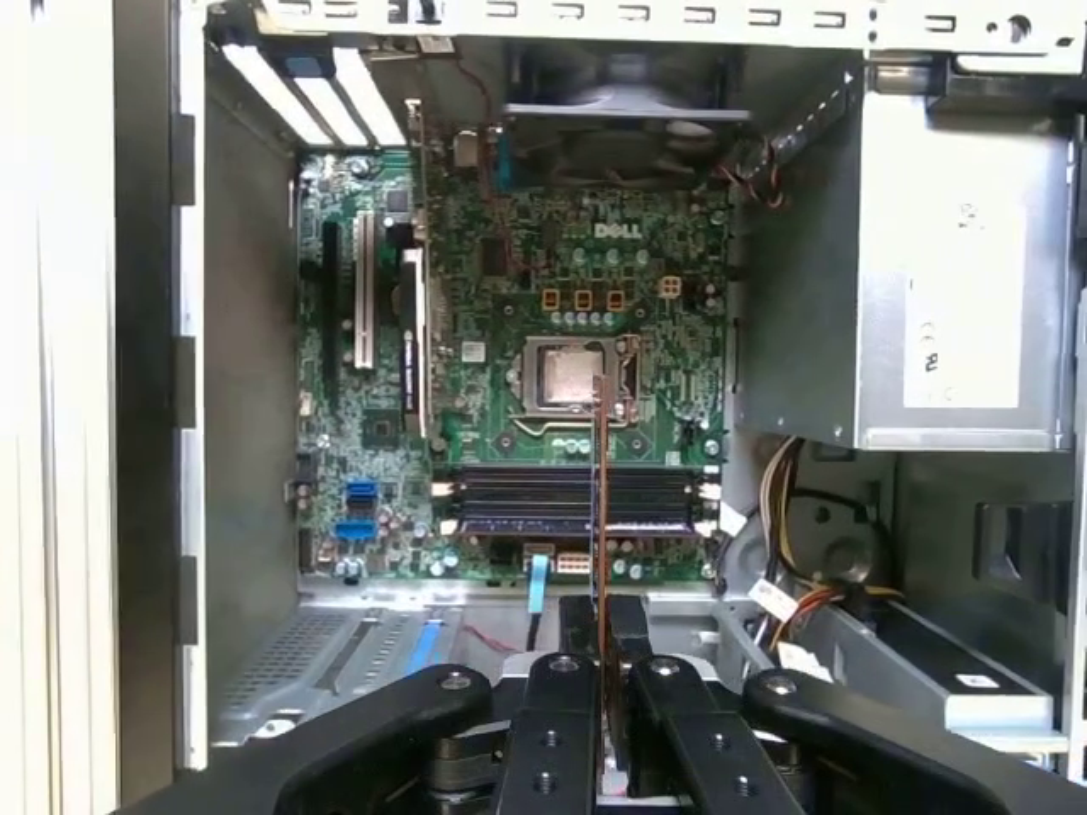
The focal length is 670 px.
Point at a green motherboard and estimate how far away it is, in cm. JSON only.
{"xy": [556, 287], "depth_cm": 38.3}
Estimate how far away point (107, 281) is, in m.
0.230
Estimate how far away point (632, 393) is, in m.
0.383
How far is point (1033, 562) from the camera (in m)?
0.249
